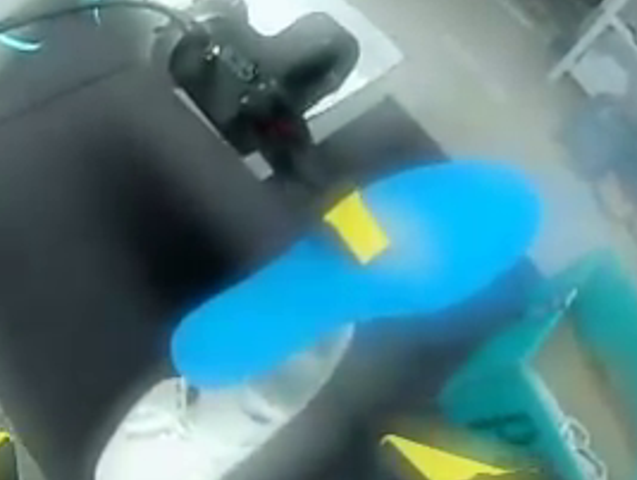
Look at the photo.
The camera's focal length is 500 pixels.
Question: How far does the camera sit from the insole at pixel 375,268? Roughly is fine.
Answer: 31 cm.

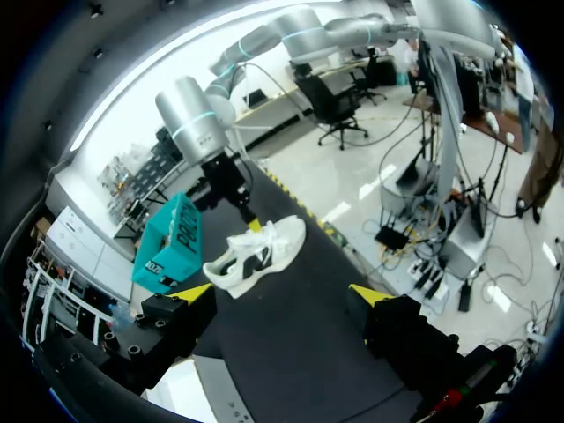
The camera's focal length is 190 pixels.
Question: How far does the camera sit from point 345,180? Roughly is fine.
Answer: 170 cm.

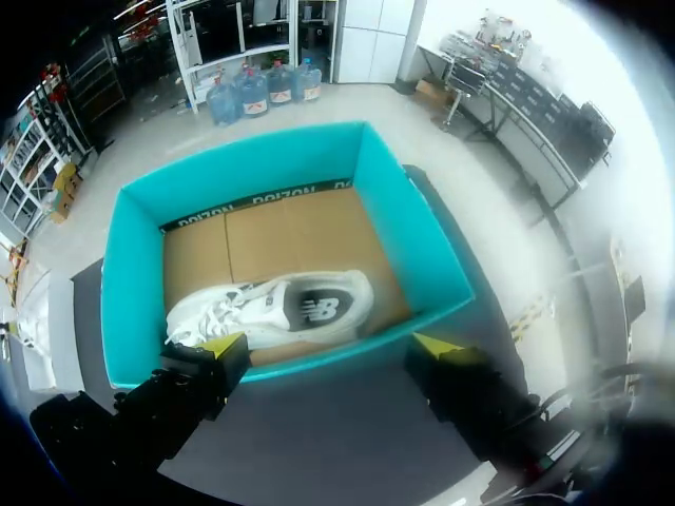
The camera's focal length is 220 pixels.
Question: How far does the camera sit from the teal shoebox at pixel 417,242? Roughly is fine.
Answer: 27 cm.

